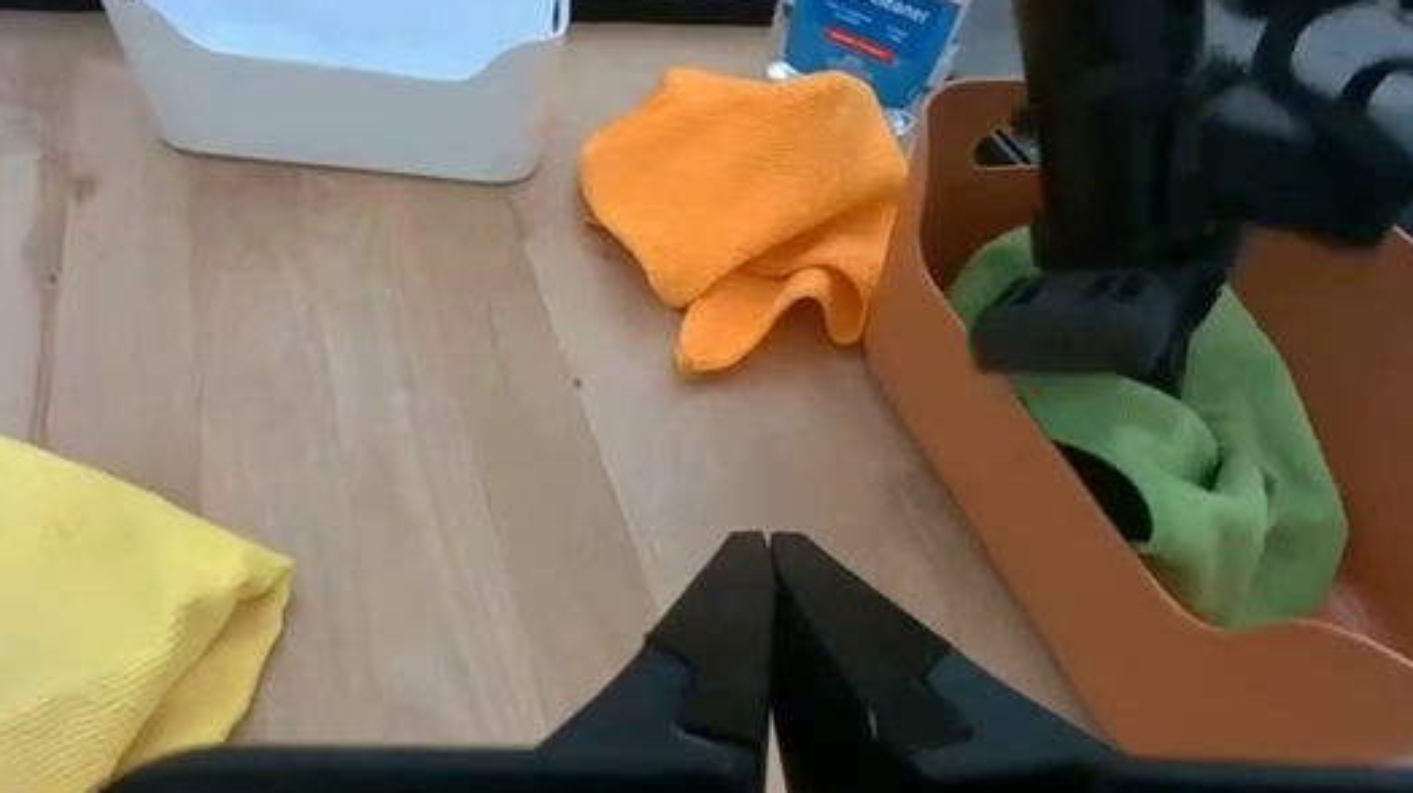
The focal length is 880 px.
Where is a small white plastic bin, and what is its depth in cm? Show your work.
Position in the image: (281, 68)
Endpoints: (125, 52), (559, 52)
Size in the image = 559 - 125 = 434 px
Physical size ≈ 18.2 cm
Distance from the camera = focal length * physical size / size in the image = 880 * 18.2 / 434 = 36.9 cm
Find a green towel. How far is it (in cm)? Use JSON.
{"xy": [1214, 451], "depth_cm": 31.0}
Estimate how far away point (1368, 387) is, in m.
0.357
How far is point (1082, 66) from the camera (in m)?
0.272
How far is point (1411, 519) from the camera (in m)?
0.348
